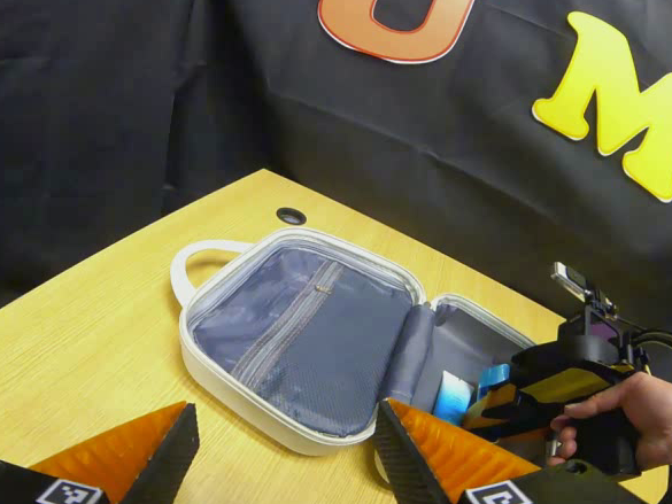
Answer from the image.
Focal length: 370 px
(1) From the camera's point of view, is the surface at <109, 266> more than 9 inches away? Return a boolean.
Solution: true
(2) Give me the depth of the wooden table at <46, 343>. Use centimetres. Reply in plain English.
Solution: The depth of the wooden table at <46, 343> is 24.9 centimetres.
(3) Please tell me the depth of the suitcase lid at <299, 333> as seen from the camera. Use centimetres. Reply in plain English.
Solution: Relative to the camera, the suitcase lid at <299, 333> sits at a depth of 33.9 centimetres.
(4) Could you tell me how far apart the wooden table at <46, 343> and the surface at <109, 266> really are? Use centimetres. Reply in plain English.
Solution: The distance from the wooden table at <46, 343> to the surface at <109, 266> is 13.5 centimetres.
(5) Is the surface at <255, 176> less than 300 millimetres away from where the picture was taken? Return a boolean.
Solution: false
